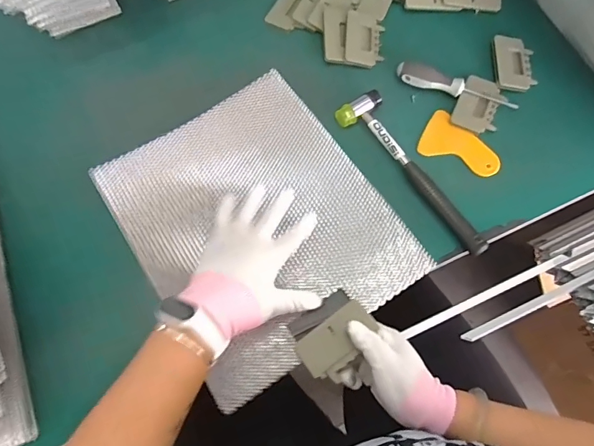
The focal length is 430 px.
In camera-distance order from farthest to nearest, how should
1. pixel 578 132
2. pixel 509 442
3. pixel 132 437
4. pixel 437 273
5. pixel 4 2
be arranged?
pixel 437 273 → pixel 578 132 → pixel 4 2 → pixel 509 442 → pixel 132 437

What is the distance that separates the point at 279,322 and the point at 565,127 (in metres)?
0.43

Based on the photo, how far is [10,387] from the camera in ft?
1.39

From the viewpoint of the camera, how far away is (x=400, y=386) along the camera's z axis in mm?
418

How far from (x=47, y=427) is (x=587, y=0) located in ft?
2.76

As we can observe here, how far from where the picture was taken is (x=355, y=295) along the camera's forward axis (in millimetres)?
474

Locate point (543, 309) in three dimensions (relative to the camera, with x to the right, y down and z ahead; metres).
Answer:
(0.483, 0.170, 0.838)

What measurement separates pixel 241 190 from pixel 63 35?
1.222 feet

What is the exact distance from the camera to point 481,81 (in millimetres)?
569

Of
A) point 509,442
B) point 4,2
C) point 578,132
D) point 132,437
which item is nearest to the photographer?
point 132,437

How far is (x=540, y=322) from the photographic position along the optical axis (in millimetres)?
866

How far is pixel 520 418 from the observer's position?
415 mm

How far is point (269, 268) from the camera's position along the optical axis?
1.521ft

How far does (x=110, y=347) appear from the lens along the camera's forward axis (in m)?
0.62

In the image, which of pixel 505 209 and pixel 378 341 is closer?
pixel 378 341

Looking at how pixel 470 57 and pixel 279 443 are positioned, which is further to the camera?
pixel 470 57

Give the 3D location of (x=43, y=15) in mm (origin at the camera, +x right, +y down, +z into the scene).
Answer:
(-339, -277, 572)

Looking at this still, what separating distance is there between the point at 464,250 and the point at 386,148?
0.15 meters

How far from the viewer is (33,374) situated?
1.755ft

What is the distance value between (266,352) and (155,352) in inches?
5.49

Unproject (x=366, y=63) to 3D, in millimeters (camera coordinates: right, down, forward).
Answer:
(95, -219, 587)

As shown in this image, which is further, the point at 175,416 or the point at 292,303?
the point at 292,303

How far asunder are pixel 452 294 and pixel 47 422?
1.00 metres
